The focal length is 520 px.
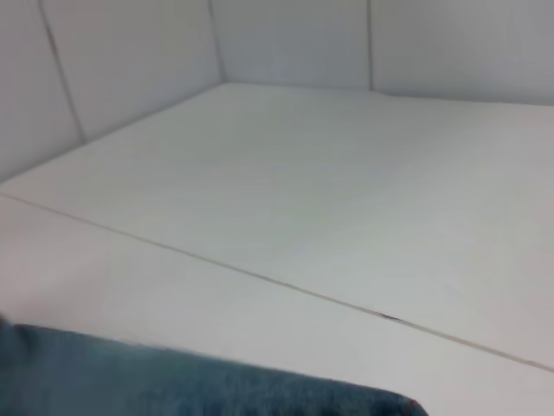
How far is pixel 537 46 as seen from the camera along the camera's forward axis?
81.9 centimetres

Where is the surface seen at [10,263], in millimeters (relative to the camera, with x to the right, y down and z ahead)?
(-322, 64, 627)

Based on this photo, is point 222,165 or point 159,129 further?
point 159,129

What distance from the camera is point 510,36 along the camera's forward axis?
834 mm

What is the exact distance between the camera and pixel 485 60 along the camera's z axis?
871mm

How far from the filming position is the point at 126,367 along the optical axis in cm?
43.4

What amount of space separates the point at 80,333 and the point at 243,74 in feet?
2.610

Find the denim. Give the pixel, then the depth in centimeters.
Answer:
[200,381], 40.3 centimeters

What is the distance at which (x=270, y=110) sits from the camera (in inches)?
39.74

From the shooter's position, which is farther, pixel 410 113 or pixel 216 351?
pixel 410 113

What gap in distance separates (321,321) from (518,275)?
0.186m

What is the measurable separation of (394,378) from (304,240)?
0.715ft

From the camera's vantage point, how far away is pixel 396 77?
968mm

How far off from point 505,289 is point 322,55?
0.689 meters

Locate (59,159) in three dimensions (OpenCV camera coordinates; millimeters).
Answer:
(-391, -87, 927)

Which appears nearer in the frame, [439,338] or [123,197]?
[439,338]

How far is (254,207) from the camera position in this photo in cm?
66.9

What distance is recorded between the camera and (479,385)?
0.378m
